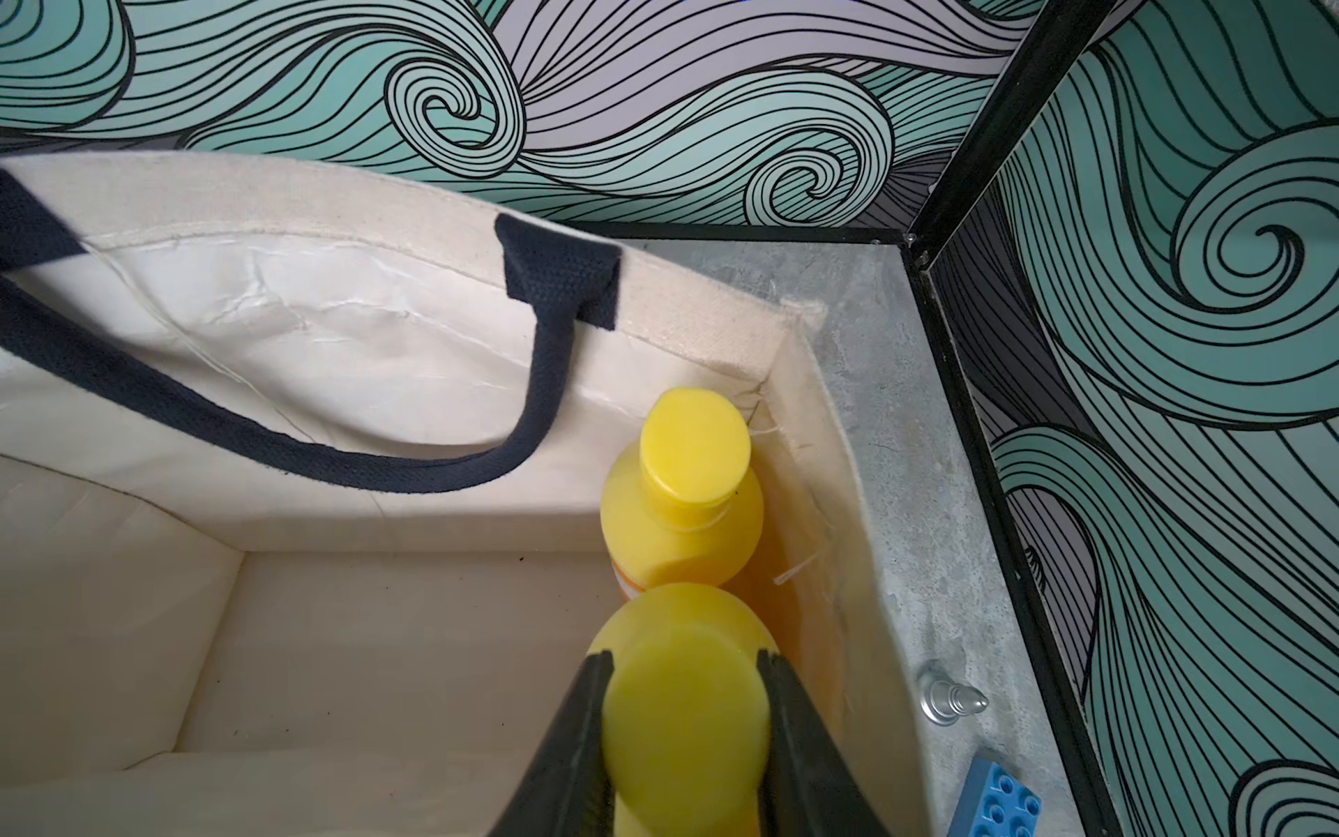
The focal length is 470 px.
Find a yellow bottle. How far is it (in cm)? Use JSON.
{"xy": [685, 716], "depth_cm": 7.5}
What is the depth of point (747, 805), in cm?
7.2
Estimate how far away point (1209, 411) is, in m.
0.28
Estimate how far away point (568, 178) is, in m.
0.47
